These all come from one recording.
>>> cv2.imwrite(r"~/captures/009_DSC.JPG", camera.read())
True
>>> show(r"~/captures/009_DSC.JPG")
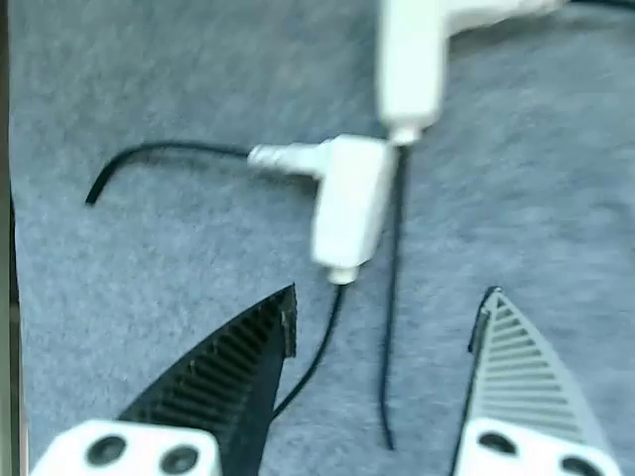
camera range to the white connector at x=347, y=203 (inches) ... 7
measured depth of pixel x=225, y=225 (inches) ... 9
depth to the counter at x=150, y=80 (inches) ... 9
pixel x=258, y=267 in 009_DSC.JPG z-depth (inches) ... 8
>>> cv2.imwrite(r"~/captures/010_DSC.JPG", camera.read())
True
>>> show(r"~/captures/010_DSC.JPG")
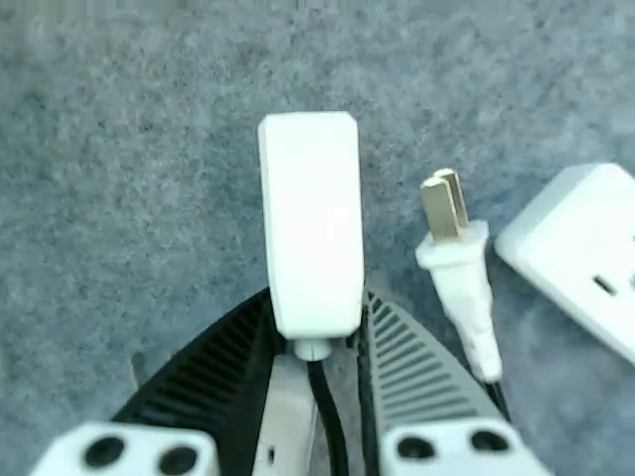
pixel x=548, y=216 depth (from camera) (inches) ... 4
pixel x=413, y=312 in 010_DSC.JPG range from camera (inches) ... 4
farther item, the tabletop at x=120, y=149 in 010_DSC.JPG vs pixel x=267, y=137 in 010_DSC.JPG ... tabletop at x=120, y=149 in 010_DSC.JPG
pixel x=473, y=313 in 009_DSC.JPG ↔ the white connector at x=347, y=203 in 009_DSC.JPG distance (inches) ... 3
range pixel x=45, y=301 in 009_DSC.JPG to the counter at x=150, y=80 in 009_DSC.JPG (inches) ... 6
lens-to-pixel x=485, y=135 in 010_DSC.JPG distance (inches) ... 4
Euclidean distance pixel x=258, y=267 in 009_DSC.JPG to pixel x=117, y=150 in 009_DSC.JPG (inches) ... 4
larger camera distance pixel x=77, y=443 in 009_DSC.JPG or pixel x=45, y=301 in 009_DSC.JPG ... pixel x=45, y=301 in 009_DSC.JPG
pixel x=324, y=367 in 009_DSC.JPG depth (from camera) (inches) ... 8
